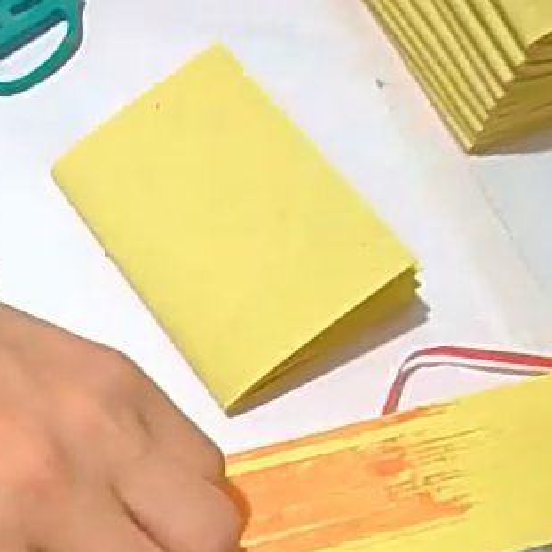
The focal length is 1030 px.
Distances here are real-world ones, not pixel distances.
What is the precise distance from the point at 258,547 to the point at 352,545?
0.025 m

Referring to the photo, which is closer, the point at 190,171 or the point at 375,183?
the point at 190,171

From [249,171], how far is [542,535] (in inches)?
10.33

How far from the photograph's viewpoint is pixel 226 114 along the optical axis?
50.7cm

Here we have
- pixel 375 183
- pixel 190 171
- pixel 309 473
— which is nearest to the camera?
pixel 309 473

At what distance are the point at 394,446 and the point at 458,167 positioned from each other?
0.987 feet

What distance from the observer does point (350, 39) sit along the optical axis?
616mm

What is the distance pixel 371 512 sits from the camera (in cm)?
27.9

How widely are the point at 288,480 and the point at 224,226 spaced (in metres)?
0.236

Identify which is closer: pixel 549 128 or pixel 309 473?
pixel 309 473

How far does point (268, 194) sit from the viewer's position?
500 millimetres

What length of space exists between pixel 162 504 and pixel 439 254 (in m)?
0.378

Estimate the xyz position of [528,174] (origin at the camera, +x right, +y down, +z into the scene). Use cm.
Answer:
(13.3, -5.4, 56.7)

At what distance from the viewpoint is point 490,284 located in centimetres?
57.9

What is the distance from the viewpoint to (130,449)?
22.4 centimetres

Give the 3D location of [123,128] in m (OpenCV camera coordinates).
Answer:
(-0.077, -0.074, 0.515)

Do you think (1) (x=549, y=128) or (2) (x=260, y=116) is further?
(1) (x=549, y=128)

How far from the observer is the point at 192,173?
1.652ft

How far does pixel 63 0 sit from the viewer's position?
0.592m

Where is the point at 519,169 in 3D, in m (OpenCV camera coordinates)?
(0.128, -0.056, 0.567)

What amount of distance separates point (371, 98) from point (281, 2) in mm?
90

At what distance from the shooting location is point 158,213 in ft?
1.653

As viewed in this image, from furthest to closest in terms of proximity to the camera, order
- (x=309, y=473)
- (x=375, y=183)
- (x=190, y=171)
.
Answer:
(x=375, y=183)
(x=190, y=171)
(x=309, y=473)
